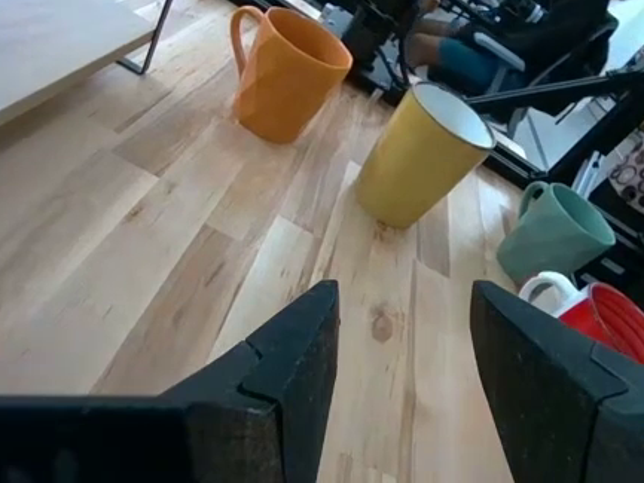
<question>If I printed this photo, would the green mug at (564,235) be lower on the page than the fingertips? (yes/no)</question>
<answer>no</answer>
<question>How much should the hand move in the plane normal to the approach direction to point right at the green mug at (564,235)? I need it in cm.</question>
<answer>18.8 right, 12.6 down</answer>
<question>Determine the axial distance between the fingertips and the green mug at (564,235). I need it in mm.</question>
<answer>358</answer>
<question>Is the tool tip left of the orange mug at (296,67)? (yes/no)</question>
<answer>no</answer>
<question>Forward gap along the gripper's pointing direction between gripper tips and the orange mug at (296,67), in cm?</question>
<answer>33.2</answer>
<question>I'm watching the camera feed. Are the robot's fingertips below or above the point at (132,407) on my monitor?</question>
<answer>above</answer>
